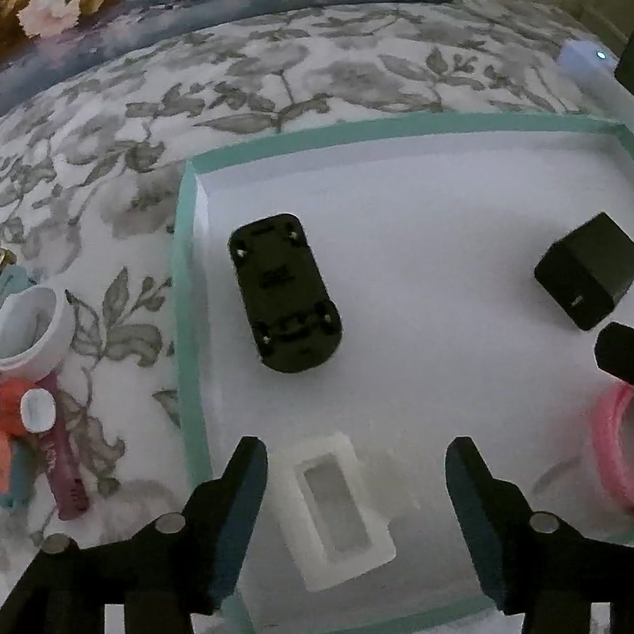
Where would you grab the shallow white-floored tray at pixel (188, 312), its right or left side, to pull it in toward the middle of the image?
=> right
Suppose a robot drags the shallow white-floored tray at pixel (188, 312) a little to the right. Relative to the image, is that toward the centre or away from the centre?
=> toward the centre
